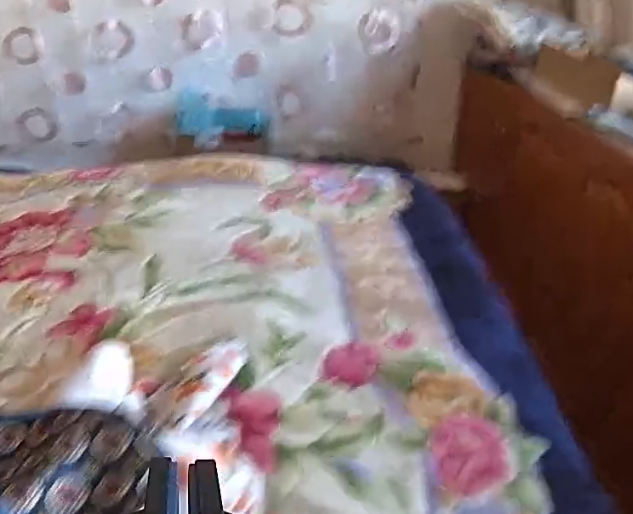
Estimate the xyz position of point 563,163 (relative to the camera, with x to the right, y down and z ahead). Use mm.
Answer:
(671, -265, 1312)

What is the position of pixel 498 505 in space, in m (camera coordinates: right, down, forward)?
(0.217, 0.259, 0.529)

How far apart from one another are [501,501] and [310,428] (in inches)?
9.43

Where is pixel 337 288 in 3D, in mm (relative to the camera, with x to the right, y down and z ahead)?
(33, 48, 849)

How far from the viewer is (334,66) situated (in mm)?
1734

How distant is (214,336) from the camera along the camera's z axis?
0.71 metres

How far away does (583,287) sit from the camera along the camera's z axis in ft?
4.04

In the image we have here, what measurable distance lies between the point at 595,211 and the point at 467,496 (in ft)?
3.03

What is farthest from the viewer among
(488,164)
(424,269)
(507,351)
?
(488,164)

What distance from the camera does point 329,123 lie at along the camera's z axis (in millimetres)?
1817

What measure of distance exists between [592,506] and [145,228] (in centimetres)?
84.4

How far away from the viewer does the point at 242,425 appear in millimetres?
548

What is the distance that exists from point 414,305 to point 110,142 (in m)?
1.35

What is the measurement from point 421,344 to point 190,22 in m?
1.36

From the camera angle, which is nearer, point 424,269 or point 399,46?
point 424,269

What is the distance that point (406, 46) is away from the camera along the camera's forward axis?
1.73 metres

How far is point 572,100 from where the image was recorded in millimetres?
1302

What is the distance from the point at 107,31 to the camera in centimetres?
158.1

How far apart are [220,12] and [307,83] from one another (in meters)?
0.37

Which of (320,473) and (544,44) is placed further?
(544,44)

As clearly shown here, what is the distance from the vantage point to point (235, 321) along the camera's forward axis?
29.26 inches

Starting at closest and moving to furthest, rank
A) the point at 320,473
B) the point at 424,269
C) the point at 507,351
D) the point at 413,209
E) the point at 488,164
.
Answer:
the point at 320,473, the point at 507,351, the point at 424,269, the point at 413,209, the point at 488,164

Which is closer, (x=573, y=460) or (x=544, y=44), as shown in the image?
(x=573, y=460)
